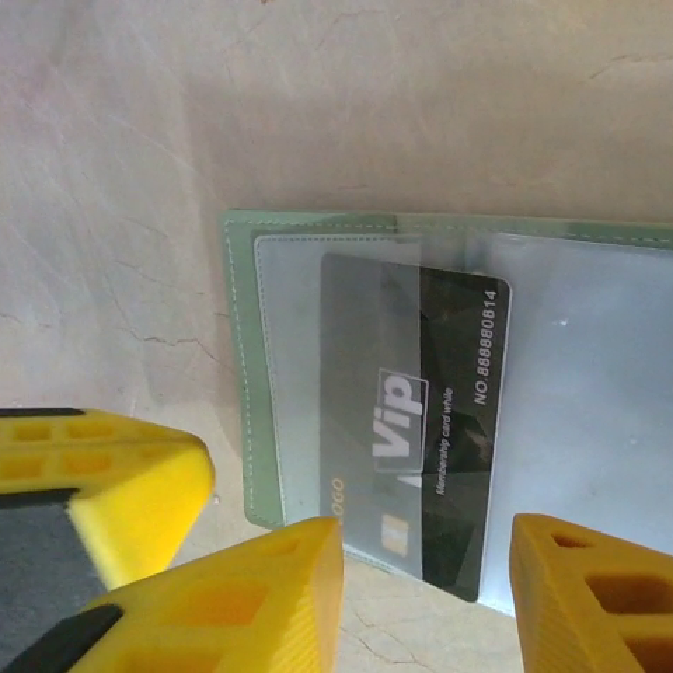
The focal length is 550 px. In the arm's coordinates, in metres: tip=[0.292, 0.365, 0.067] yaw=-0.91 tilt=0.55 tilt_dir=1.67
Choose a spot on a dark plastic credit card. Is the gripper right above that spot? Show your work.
Dark plastic credit card: pixel (422, 421)
Going straight down, the gripper lands at: (508, 457)
Gap right in the picture ≈ -0.023 m
Gap up in the picture ≈ 0.005 m
Picture right, in the arm's axes = (cos(yaw), sin(yaw)) = (cos(-0.91), sin(-0.91)) = (0.614, -0.790)
Picture up, in the arm's axes = (-sin(yaw), cos(yaw)) = (0.790, 0.614)
Move = gap right × picture right + gap up × picture up = -0.023 × (0.614, -0.790) + 0.005 × (0.790, 0.614) = (-0.010, 0.021) m
New position = tip + move = (0.292, 0.365) + (-0.010, 0.021) = (0.282, 0.386) m
Length of the move = √((-0.010)² + 0.021²) = 0.023 m
Lined up (within 0.02 m)? 0.023 ≥ 0.02, so no
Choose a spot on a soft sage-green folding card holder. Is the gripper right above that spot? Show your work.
Soft sage-green folding card holder: pixel (633, 407)
Going straight down, the gripper lands at: (508, 457)
Gap right in the picture ≈ 0.027 m
Gap up in the picture ≈ 0.016 m
Picture right, in the arm's axes = (cos(yaw), sin(yaw)) = (cos(-0.91), sin(-0.91)) = (0.614, -0.790)
Picture up, in the arm's axes = (-sin(yaw), cos(yaw)) = (0.790, 0.614)
Move = gap right × picture right + gap up × picture up = 0.027 × (0.614, -0.790) + 0.016 × (0.790, 0.614) = (0.029, -0.012) m
New position = tip + move = (0.292, 0.365) + (0.029, -0.012) = (0.321, 0.353) m
Length of the move = √(0.029² + (-0.012)²) = 0.031 m
Lined up (within 0.02 m)? 0.031 ≥ 0.02, so no
